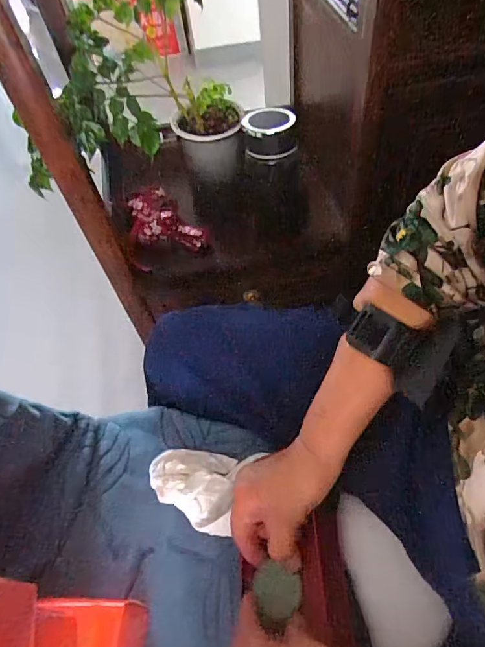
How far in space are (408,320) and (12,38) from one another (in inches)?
16.00

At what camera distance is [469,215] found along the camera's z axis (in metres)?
0.285

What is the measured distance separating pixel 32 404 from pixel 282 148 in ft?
1.480

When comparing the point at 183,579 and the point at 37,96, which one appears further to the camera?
the point at 37,96

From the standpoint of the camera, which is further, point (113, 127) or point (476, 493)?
point (113, 127)

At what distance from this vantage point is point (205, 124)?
0.640 metres

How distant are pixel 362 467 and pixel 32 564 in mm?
288

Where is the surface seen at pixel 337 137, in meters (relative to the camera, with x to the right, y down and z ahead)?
(0.136, -0.260, 0.596)

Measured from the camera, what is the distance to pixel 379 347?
0.328m

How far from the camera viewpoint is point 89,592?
38.7 cm

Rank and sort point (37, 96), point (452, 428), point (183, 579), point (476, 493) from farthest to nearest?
1. point (37, 96)
2. point (183, 579)
3. point (452, 428)
4. point (476, 493)

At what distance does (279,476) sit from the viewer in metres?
0.337

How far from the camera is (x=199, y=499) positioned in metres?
0.400

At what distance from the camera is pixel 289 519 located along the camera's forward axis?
0.330 meters

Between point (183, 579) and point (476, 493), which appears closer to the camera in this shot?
point (476, 493)

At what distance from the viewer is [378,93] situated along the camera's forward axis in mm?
542

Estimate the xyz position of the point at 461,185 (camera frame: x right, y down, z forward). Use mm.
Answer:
(156, -97, 288)

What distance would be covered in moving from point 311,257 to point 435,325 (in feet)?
1.494

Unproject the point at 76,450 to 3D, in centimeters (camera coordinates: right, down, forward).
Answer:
(-17.0, 13.4, 46.5)

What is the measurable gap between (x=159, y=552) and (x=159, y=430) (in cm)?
12.5

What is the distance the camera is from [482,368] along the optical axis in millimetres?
302

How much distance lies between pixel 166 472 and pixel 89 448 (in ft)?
0.335

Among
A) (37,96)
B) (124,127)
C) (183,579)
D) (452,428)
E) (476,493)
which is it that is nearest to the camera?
(476,493)
